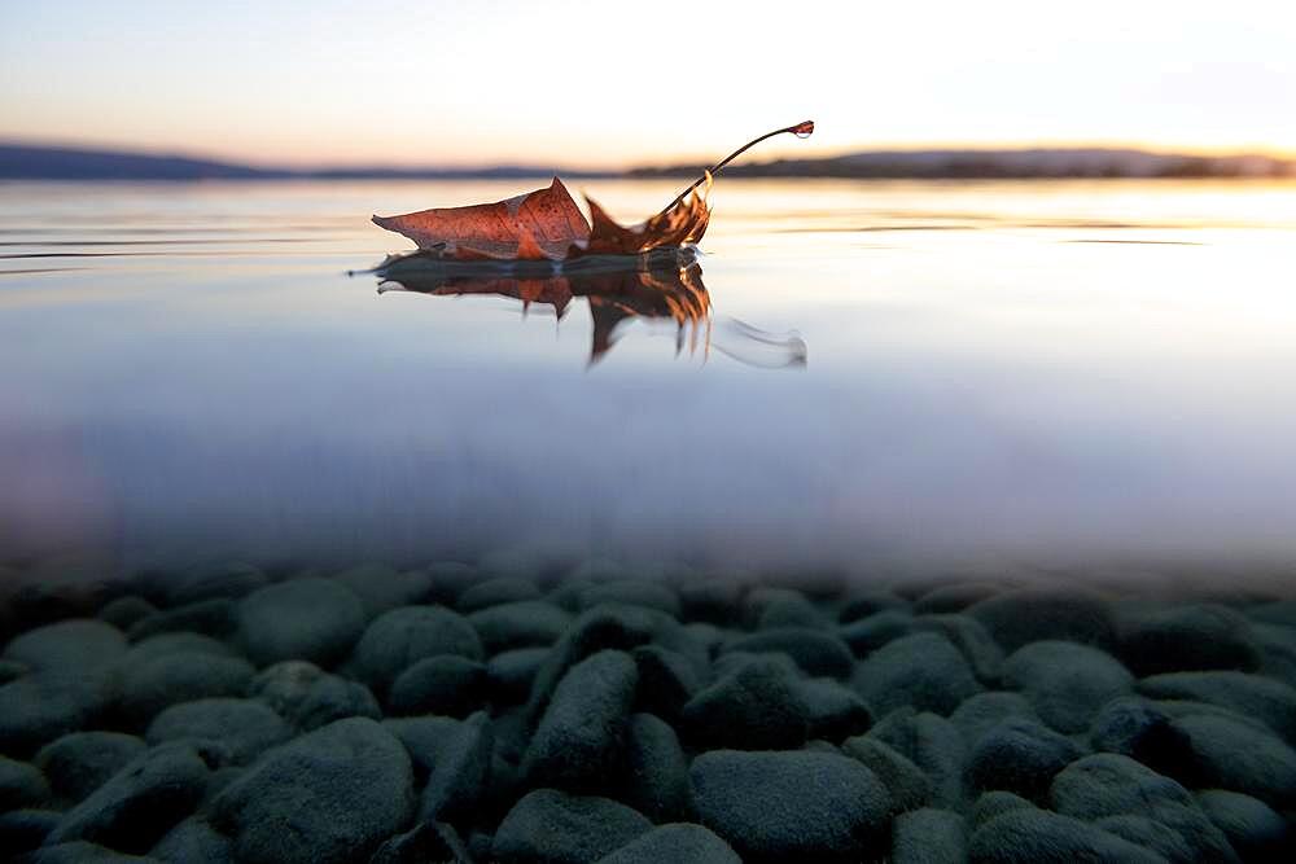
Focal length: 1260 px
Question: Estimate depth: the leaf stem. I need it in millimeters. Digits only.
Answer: 484

